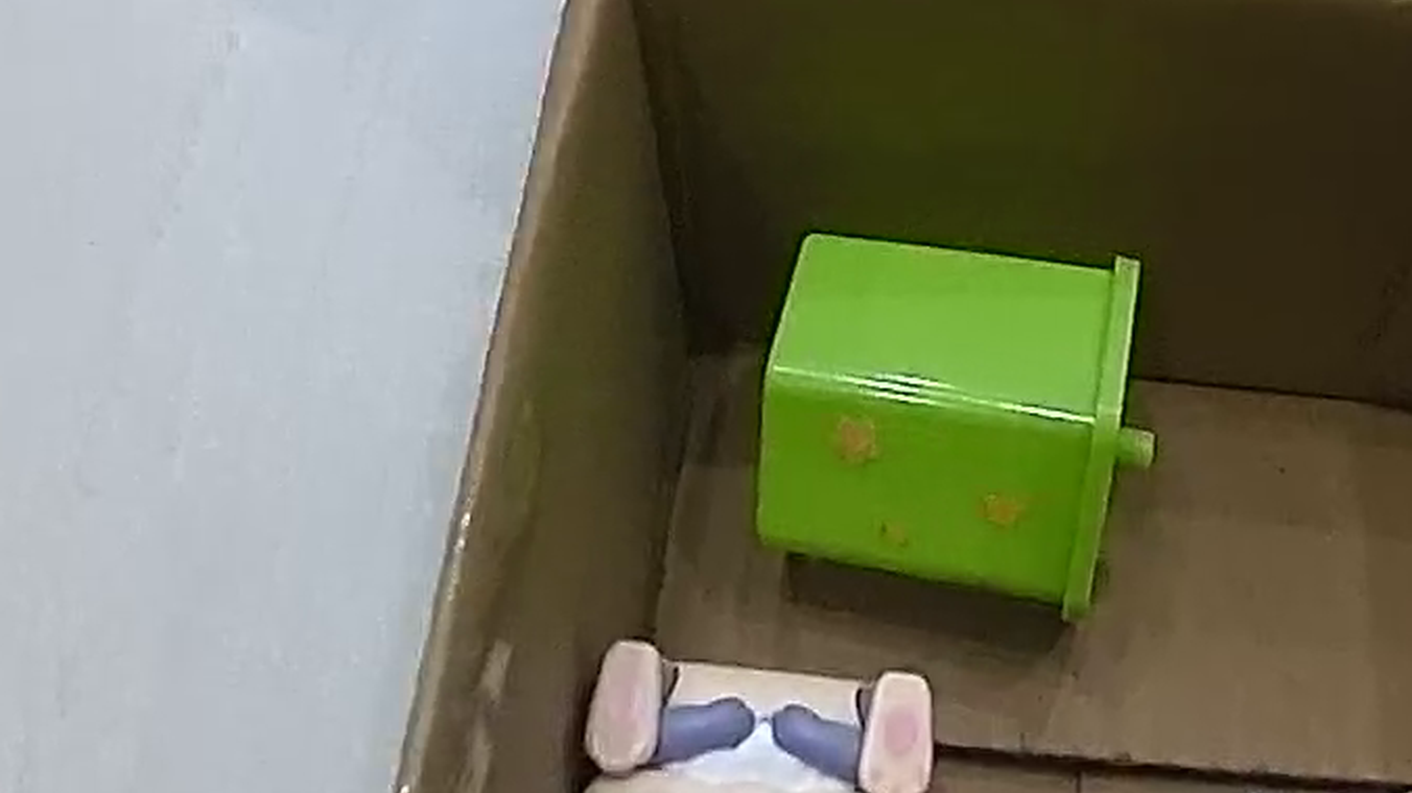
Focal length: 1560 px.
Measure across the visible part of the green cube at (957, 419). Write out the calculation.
Physical span ≈ 4.6 cm
Opposite edges: (945, 581), (971, 252)
Span in pixels = √((971 - 945)² + (581 - 252)²) = 330 px
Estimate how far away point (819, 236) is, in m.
0.216
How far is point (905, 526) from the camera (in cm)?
20.9
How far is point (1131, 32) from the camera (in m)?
0.182
